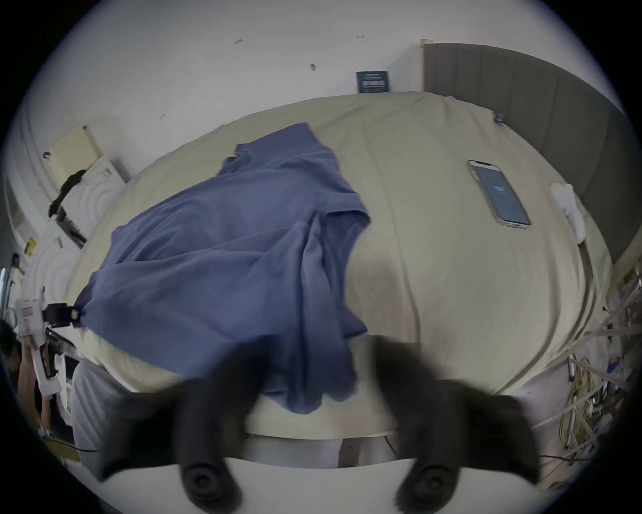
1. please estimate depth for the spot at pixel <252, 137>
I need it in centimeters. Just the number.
40.5
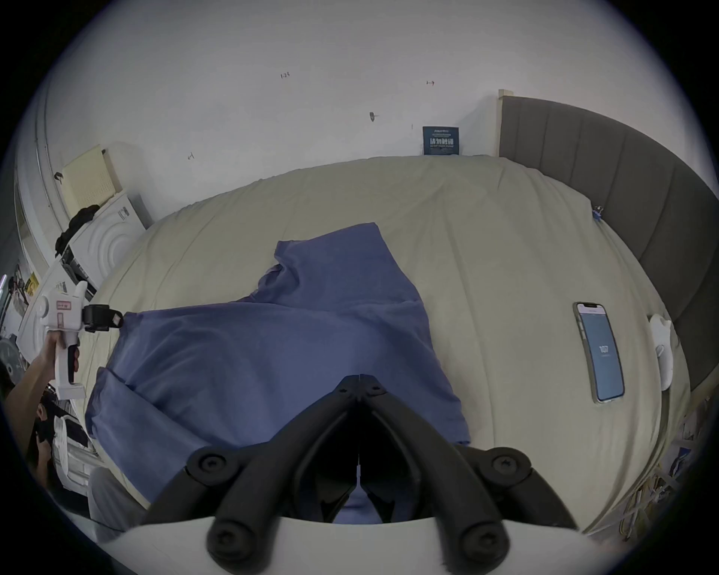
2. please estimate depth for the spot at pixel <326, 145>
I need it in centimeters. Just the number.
83.5
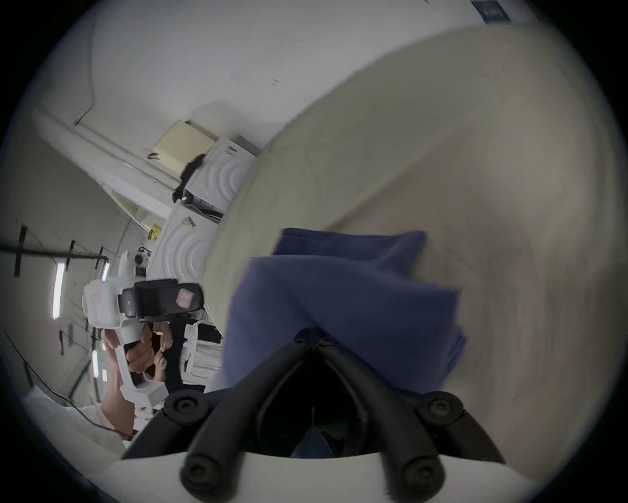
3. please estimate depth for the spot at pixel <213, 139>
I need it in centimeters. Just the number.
117.4
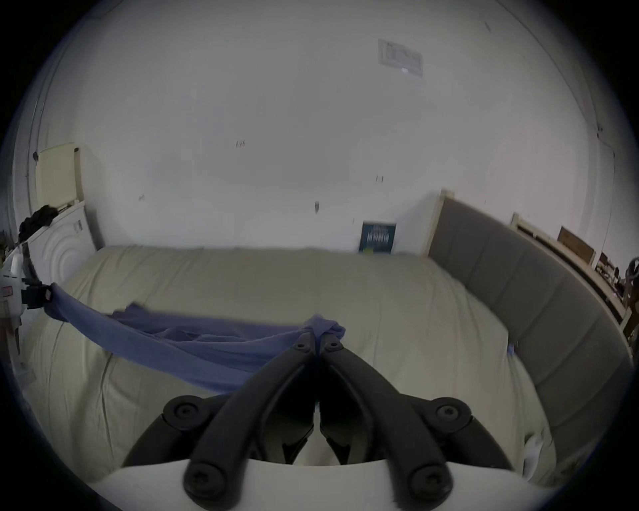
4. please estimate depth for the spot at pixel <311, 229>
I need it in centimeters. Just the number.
89.0
